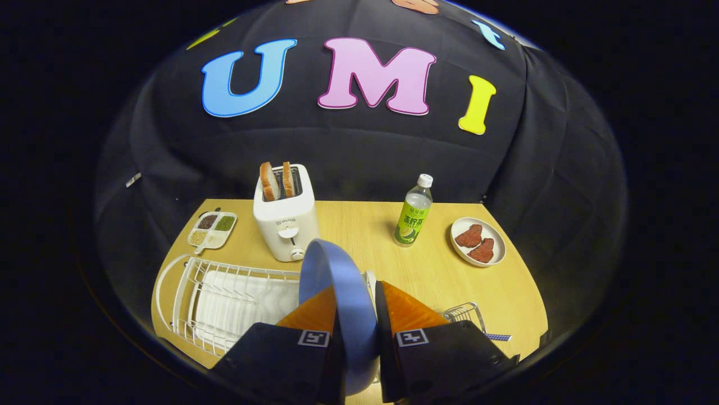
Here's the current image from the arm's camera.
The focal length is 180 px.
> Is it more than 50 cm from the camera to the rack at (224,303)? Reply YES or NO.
NO.
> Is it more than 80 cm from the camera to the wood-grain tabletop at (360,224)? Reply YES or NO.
NO.
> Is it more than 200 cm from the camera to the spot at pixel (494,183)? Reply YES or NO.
NO.
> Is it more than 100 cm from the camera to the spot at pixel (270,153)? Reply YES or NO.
NO.
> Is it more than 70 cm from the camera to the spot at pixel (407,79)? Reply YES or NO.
NO.
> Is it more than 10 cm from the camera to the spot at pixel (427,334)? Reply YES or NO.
NO.
